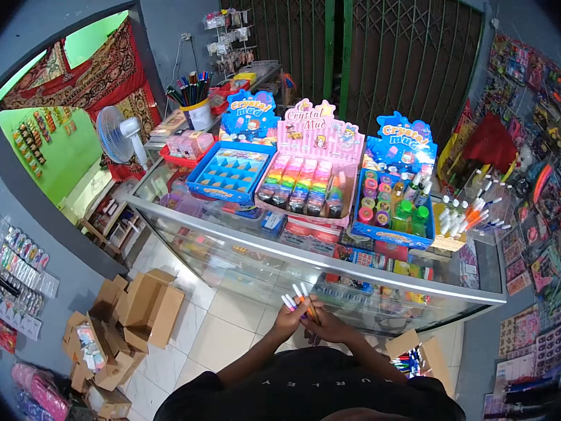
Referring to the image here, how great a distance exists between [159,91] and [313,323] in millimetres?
2070

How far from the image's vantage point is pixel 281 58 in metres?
1.997

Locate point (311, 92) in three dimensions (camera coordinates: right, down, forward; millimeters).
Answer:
(362, -1372, 2227)

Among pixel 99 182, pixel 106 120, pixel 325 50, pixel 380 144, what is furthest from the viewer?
pixel 325 50

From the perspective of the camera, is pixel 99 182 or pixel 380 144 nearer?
pixel 380 144

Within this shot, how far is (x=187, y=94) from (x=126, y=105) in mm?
875

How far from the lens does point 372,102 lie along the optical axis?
2047 millimetres

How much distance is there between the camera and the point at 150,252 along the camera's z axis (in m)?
1.711

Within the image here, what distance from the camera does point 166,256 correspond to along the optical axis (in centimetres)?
173.4

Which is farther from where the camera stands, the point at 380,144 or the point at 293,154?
the point at 293,154

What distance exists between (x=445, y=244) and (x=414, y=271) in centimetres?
20.5

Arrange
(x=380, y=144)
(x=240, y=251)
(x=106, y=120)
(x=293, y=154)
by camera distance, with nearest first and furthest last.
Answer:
1. (x=380, y=144)
2. (x=293, y=154)
3. (x=240, y=251)
4. (x=106, y=120)

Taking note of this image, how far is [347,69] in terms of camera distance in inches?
72.68

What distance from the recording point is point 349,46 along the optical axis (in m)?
1.622

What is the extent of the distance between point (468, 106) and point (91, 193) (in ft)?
12.019

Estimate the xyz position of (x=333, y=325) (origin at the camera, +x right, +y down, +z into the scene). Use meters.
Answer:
(0.126, 0.274, 0.451)

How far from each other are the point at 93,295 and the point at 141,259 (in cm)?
62.4

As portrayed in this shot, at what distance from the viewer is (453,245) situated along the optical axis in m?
0.493

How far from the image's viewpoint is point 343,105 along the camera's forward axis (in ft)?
7.152

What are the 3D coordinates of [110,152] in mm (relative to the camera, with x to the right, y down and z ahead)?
(-1053, -364, 995)

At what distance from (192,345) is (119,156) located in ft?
4.729

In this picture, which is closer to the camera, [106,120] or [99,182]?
[106,120]

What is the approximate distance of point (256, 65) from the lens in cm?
158.3
